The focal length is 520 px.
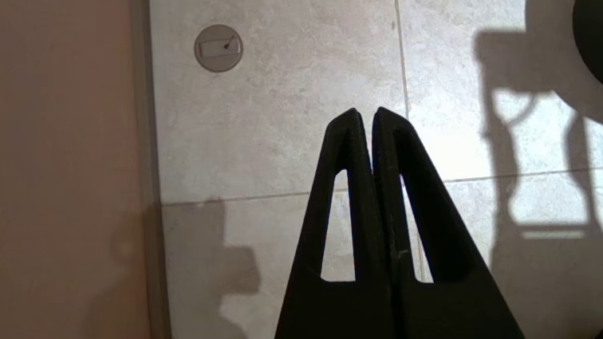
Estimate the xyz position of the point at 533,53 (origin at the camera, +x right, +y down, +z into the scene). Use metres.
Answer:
(0.287, -0.144, 0.635)

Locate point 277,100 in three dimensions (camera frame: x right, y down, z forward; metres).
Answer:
(-0.031, -0.084, 0.636)

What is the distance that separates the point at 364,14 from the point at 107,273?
0.42 metres

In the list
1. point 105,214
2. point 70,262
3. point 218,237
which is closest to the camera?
point 70,262

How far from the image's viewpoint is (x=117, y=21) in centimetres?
53.8

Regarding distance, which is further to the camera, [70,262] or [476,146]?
[476,146]

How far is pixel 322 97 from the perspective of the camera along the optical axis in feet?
2.09

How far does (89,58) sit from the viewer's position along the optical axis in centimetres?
47.3

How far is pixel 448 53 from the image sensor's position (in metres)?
0.64

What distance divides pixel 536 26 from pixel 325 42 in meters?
0.27

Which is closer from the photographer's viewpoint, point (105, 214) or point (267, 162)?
point (105, 214)

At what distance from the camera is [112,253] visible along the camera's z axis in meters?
0.50

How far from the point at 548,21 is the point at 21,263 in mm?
623

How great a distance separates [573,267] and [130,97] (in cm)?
55.0

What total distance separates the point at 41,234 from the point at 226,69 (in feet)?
1.04

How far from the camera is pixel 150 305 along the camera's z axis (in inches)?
22.74

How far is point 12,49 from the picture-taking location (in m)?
0.36

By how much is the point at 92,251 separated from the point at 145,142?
155 mm

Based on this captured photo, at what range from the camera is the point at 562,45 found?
0.63 metres

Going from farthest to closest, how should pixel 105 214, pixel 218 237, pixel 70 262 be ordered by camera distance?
pixel 218 237 > pixel 105 214 > pixel 70 262

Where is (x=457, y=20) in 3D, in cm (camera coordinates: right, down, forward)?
(19.3, -18.7, 64.0)

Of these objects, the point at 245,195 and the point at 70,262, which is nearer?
the point at 70,262

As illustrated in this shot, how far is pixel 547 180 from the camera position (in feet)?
2.06
